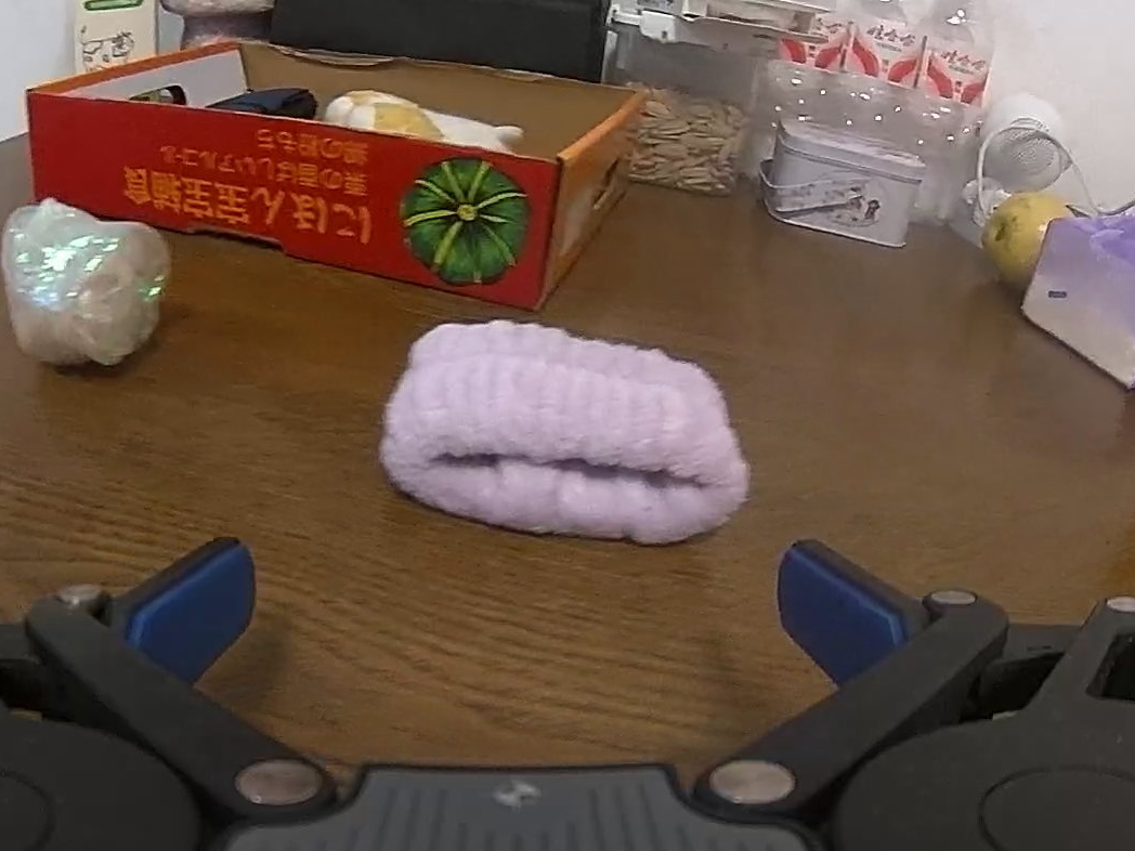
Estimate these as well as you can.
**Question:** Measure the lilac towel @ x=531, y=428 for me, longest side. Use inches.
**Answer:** approximately 4.0 inches

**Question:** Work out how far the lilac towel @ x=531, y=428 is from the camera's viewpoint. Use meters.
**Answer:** approximately 0.212 meters

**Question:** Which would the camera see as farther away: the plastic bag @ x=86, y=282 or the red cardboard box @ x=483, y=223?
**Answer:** the red cardboard box

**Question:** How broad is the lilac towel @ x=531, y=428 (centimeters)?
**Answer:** approximately 5.7 centimeters

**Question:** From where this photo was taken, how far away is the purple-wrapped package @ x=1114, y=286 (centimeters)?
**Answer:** approximately 37.1 centimeters

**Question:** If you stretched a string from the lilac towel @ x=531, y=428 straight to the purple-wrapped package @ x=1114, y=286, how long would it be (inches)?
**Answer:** approximately 15.0 inches

